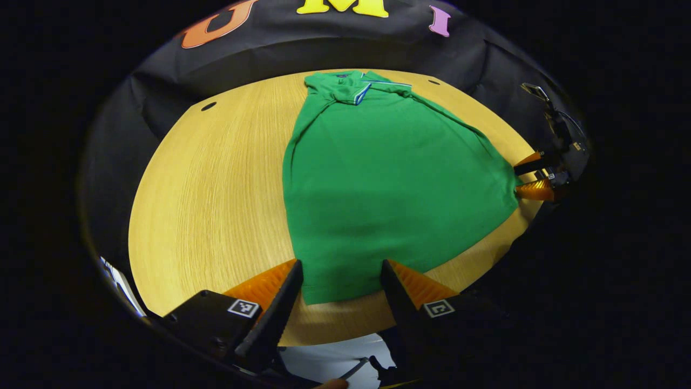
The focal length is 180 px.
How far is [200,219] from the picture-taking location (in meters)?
0.150

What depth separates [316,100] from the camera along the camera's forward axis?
0.267 meters

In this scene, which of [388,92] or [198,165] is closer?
[198,165]

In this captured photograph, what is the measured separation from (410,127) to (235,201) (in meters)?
0.266

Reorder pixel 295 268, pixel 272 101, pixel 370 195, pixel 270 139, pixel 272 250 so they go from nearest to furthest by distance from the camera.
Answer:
pixel 295 268, pixel 272 250, pixel 370 195, pixel 270 139, pixel 272 101

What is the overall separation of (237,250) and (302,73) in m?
0.640

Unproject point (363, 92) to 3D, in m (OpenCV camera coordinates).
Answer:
(0.038, -0.244, 0.288)

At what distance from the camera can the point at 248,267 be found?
129mm

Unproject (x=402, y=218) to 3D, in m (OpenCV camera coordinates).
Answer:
(0.054, 0.022, 0.156)

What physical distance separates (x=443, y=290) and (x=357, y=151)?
182 millimetres

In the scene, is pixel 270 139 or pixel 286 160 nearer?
pixel 286 160

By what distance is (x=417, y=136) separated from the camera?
22.1 cm

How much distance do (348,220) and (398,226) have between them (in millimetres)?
47

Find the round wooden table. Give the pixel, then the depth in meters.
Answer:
(216, 200), 0.164 meters

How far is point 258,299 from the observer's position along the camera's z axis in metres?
0.074

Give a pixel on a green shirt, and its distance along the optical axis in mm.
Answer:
(388, 183), 175 mm

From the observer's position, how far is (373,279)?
0.421 feet

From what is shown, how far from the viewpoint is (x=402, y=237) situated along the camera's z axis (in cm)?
14.6

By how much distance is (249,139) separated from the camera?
0.221 metres
